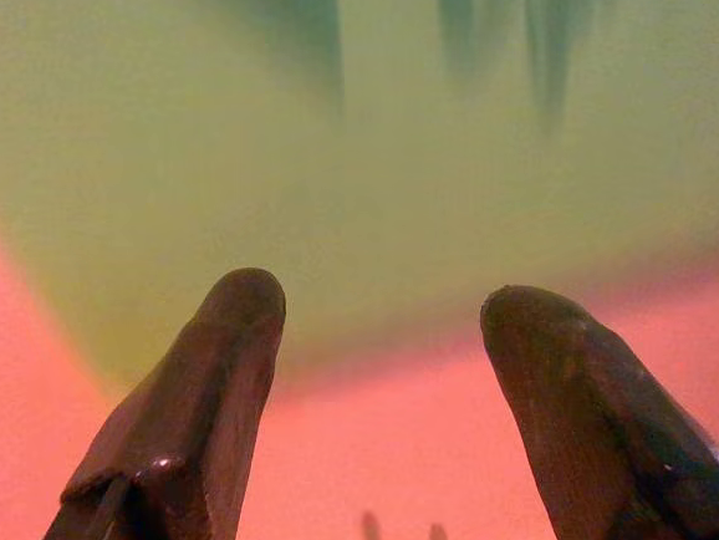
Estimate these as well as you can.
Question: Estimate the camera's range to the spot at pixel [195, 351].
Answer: I'd say 71 mm.

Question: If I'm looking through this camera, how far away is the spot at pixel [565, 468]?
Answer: Somewhere near 75 mm.

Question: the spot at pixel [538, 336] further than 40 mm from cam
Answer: Yes.

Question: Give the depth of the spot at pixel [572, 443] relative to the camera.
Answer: Its depth is about 72 mm.

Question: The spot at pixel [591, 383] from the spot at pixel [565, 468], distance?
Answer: I'd say 15 mm.

